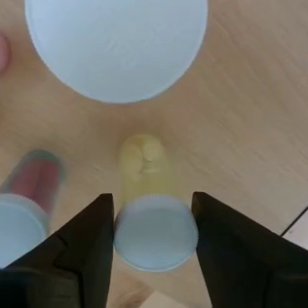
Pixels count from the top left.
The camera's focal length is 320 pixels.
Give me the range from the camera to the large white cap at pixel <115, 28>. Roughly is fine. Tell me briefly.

The depth is 77 millimeters.

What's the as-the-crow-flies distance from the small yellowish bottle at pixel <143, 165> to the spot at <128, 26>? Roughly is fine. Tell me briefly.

About 59 millimeters apart.

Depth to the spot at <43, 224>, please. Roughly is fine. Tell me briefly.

The camera is 94 millimeters from the spot at <43, 224>.

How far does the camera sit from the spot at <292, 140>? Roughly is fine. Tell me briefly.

169 millimeters from the camera.

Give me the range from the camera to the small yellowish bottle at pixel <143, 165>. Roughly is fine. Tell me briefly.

About 124 millimeters from the camera.

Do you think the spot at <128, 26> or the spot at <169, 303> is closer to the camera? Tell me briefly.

The spot at <128, 26>, I think.

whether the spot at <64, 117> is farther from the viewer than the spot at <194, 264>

No

